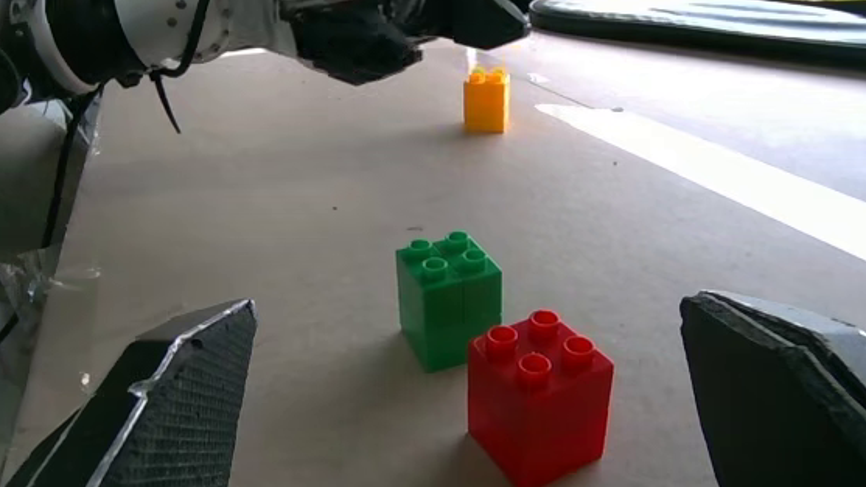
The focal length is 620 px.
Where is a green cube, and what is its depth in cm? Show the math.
Location: (450, 282)
Endpoints: (446, 237), (455, 365)
Apparent span = sqrt((455 - 446)^2 + (365 - 237)^2) = 128 px
Real span ≈ 4.7 cm
Depth = focal length * real span / apparent span = 620 * 4.7 / 128 = 22.8 cm
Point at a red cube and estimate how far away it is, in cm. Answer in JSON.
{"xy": [540, 375], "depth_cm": 16.2}
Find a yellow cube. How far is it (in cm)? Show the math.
Location: (487, 91)
Endpoints: (487, 72), (487, 133)
Apparent span = 133 - 72 = 61 px
Real span ≈ 4.2 cm
Depth = focal length * real span / apparent span = 620 * 4.2 / 61 = 42.7 cm
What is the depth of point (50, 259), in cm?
30.9
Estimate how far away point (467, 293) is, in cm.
21.7
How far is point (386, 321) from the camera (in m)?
0.26
